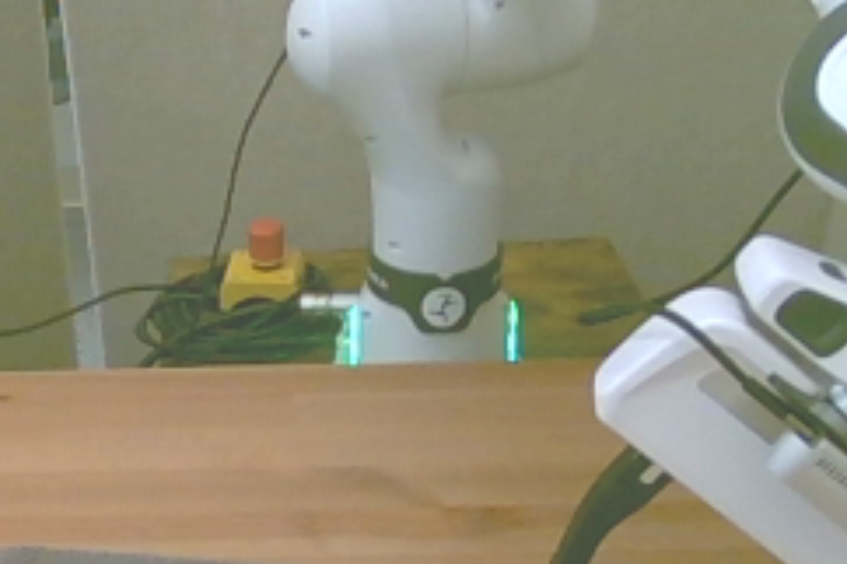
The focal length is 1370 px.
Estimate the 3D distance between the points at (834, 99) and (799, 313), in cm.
9.3
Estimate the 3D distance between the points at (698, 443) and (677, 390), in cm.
2.7
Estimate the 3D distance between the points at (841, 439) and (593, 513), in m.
0.113
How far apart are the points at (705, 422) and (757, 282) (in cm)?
6.9
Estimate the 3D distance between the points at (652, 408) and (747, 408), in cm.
4.0
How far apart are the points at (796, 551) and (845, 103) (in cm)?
19.5
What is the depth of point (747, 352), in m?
0.581
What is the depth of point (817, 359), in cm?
56.6
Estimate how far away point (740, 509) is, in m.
0.616
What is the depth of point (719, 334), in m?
0.579
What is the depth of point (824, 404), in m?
0.587
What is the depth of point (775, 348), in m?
0.575
